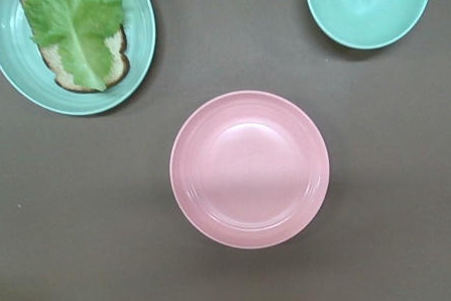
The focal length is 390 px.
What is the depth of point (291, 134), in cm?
49.4
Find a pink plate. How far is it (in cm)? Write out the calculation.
Location: (251, 170)
Opposite edges: (170, 170), (329, 170)
Size in the image = 329 - 170 = 159 px
Physical size ≈ 19.9 cm
Depth = focal length * physical size / size in the image = 390 * 19.9 / 159 = 48.8 cm
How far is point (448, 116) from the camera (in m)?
0.495
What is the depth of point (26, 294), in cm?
54.8
